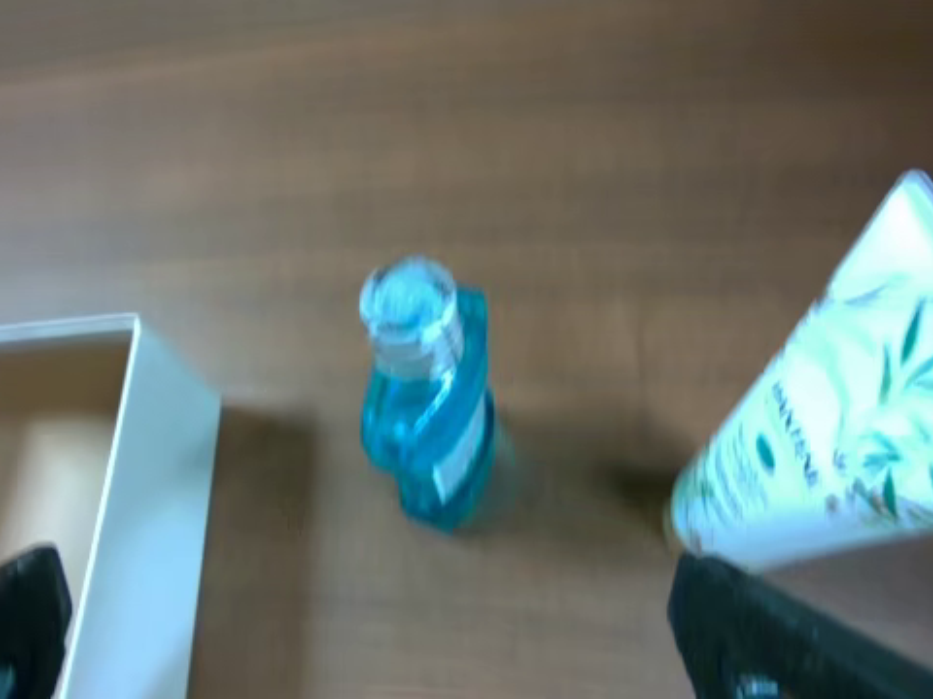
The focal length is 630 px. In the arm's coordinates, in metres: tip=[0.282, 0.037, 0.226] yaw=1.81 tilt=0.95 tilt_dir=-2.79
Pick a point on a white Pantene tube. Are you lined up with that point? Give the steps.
White Pantene tube: at (854, 457)
Spot straight below the gripper: (462, 661)
Offset right in the picture ≈ 0.114 m
Offset up in the picture ≈ 0.040 m
Picture right, in the arm's axes = (cos(yaw), sin(yaw)) = (cos(1.81), sin(1.81)) = (-0.237, 0.972)
Picture up, in the arm's axes = (-sin(yaw), cos(yaw)) = (-0.972, -0.237)
Move = offset right × picture right + offset up × picture up = 0.114 × (-0.237, 0.972) + 0.040 × (-0.972, -0.237) = (-0.066, 0.101) m
Goal = tip + move = (0.282, 0.037) + (-0.066, 0.101) = (0.216, 0.138) m
Distance to move = √((-0.066)² + 0.101²) = 0.121 m
Lined up (within 0.02 m)? 0.121 ≥ 0.02, so no
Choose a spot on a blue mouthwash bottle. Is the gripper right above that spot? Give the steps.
Blue mouthwash bottle: at (426, 416)
Spot straight below the gripper: (462, 661)
Offset right in the picture ≈ -0.002 m
Offset up in the picture ≈ 0.071 m
Picture right, in the arm's axes = (cos(yaw), sin(yaw)) = (cos(1.81), sin(1.81)) = (-0.237, 0.972)
Picture up, in the arm's axes = (-sin(yaw), cos(yaw)) = (-0.972, -0.237)
Move = offset right × picture right + offset up × picture up = -0.002 × (-0.237, 0.972) + 0.071 × (-0.972, -0.237) = (-0.069, -0.019) m
Goal = tip + move = (0.282, 0.037) + (-0.069, -0.019) = (0.213, 0.018) m
Distance to move = √((-0.069)² + (-0.019)²) = 0.072 m
Lined up (within 0.02 m)? 0.072 ≥ 0.02, so no
